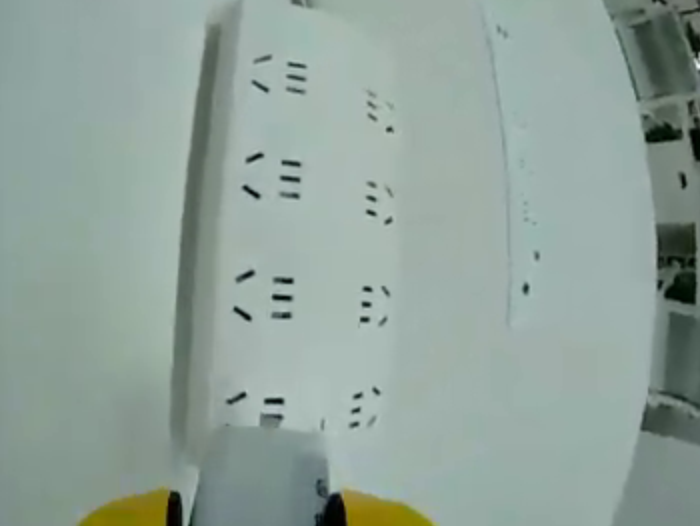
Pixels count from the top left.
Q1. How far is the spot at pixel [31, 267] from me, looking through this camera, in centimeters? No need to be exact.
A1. 13 cm

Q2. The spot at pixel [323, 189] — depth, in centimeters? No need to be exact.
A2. 17 cm

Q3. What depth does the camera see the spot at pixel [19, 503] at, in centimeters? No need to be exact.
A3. 12 cm

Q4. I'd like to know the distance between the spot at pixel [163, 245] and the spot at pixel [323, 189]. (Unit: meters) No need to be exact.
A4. 0.07 m

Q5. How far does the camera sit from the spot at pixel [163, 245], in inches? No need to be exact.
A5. 6 in

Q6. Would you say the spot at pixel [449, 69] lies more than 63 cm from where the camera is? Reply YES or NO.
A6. NO

